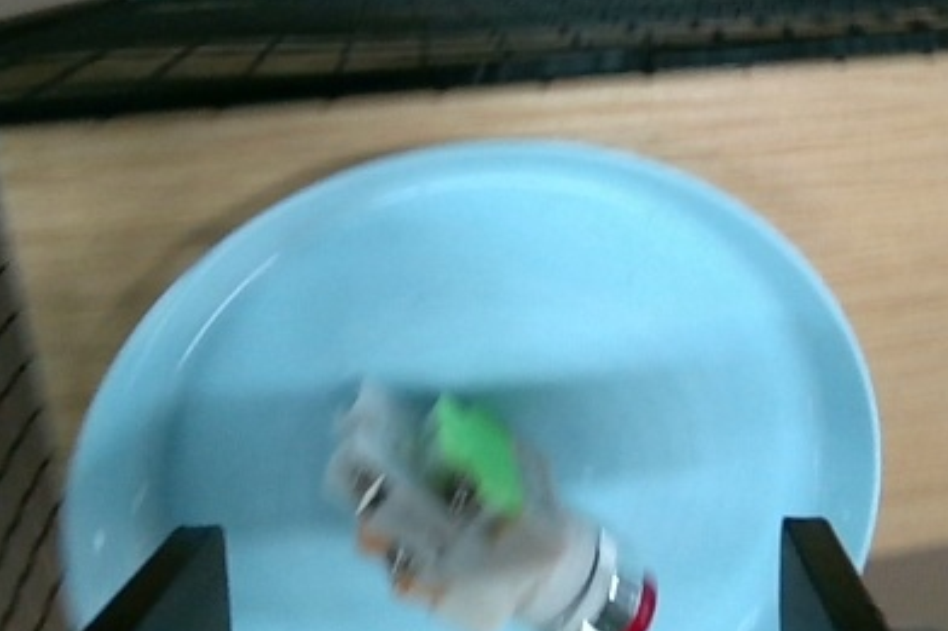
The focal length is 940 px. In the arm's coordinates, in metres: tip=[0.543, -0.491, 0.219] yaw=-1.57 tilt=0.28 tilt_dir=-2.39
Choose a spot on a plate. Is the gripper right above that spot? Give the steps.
Plate: at (579, 288)
Going straight down, the gripper lands at: (476, 387)
Gap right in the picture ≈ 0.024 m
Gap up in the picture ≈ 0.023 m
Picture right, in the arm's axes = (cos(yaw), sin(yaw)) = (cos(-1.57), sin(-1.57)) = (0.001, -1.000)
Picture up, in the arm's axes = (-sin(yaw), cos(yaw)) = (1.000, 0.001)
Move = gap right × picture right + gap up × picture up = 0.024 × (0.001, -1.000) + 0.023 × (1.000, 0.001) = (0.023, -0.024) m
New position = tip + move = (0.543, -0.491) + (0.023, -0.024) = (0.566, -0.515) m
Distance to move = √(0.023² + (-0.024)²) = 0.033 m
Lined up (within 0.02 m)? 0.033 ≥ 0.02, so no
